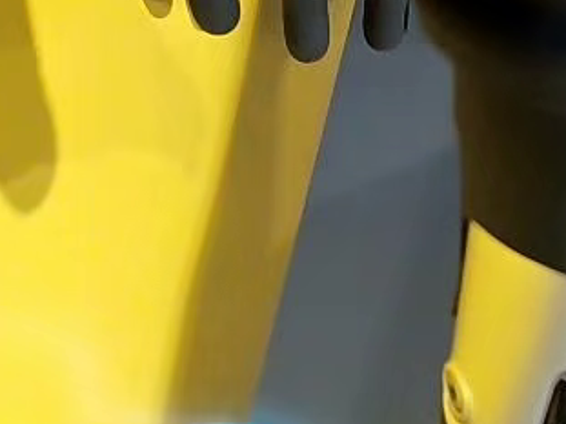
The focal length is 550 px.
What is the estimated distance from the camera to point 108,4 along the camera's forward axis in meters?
0.134

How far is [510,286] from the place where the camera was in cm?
6.2

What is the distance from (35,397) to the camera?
15.5cm

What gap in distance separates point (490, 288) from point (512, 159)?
0.72 inches

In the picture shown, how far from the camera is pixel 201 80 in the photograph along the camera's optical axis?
0.178 meters

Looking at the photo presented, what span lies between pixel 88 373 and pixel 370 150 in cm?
48.8

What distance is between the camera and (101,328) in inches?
6.71

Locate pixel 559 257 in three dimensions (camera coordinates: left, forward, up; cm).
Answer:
(-3.0, 5.7, -0.5)

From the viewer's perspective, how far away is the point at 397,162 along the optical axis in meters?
0.614

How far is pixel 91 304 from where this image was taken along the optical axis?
0.164m

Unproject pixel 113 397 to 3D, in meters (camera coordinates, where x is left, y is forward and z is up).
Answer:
(0.052, 0.189, -0.058)

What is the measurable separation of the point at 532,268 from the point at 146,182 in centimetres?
13.0

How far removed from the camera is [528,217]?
0.057 meters

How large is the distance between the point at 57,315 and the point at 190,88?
7.3cm

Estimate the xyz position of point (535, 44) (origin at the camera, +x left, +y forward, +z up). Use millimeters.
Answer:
(-23, 46, 15)

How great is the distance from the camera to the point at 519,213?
0.057 metres
